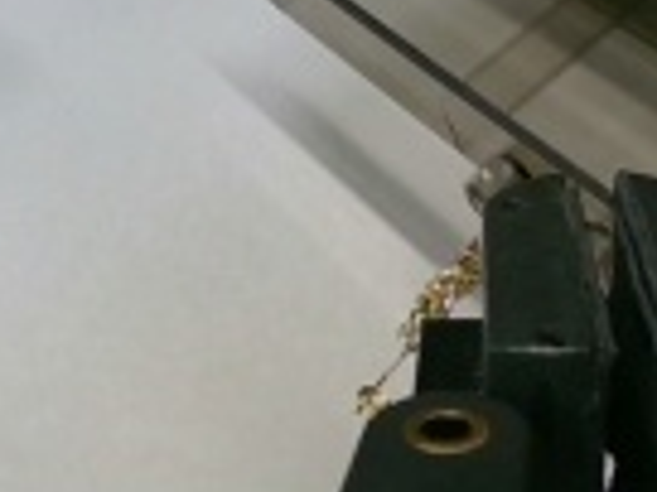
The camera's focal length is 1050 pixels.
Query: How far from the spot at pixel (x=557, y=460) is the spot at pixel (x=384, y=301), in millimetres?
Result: 173 millimetres
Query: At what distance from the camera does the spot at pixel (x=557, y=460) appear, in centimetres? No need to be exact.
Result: Close to 8 centimetres.
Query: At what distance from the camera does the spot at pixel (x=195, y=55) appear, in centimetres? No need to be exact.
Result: Looks like 32 centimetres.
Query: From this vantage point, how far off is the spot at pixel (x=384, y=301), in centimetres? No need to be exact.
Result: Looks like 25 centimetres.
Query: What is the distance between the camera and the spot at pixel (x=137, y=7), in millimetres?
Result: It's about 341 millimetres away.
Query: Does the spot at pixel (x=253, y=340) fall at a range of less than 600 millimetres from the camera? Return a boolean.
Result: True
